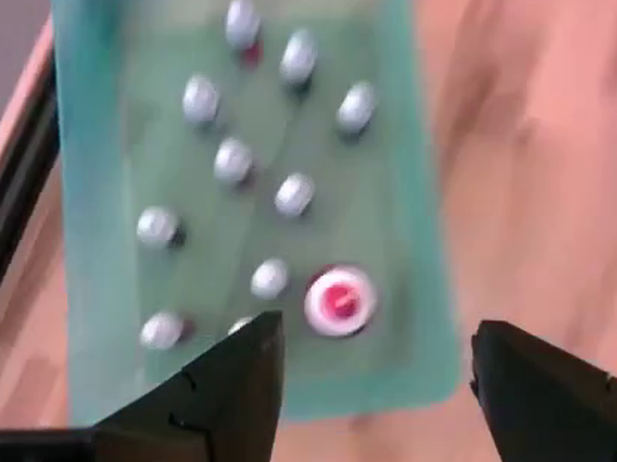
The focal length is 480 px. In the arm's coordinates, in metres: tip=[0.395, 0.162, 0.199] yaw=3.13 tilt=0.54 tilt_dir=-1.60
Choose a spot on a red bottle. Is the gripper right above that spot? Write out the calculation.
Red bottle: at (342, 300)
Spot straight below the gripper: (354, 339)
Error right in the image ~ -0.008 m
Error up in the image ~ 0.016 m
Image right, in the arm's axes = (cos(yaw), sin(yaw)) = (cos(3.13), sin(3.13)) = (-1.000, 0.012)
Image up, in the arm's axes = (-sin(yaw), cos(yaw)) = (-0.012, -1.000)
Move = error right * image right + error up * image up = -0.008 * (-1.000, 0.012) + 0.016 * (-0.012, -1.000) = (0.008, -0.016) m
Goal = tip + move = (0.395, 0.162) + (0.008, -0.016) = (0.403, 0.146) m
Length of the move = sqrt(0.008**2 + (-0.016)**2) = 0.018 m
Lined up (within 0.02 m)? 0.018 < 0.02, so yes
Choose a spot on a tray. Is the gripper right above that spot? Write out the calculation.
Tray: at (97, 201)
Spot straight below the gripper: (354, 339)
Error right in the image ~ -0.142 m
Error up in the image ~ 0.074 m
Image right, in the arm's axes = (cos(yaw), sin(yaw)) = (cos(3.13), sin(3.13)) = (-1.000, 0.012)
Image up, in the arm's axes = (-sin(yaw), cos(yaw)) = (-0.012, -1.000)
Move = error right * image right + error up * image up = -0.142 * (-1.000, 0.012) + 0.074 * (-0.012, -1.000) = (0.141, -0.076) m
Goal = tip + move = (0.395, 0.162) + (0.141, -0.076) = (0.536, 0.086) m
Length of the move = sqrt(0.141**2 + (-0.076)**2) = 0.160 m
Lined up (within 0.02 m)? 0.160 >= 0.02, so no
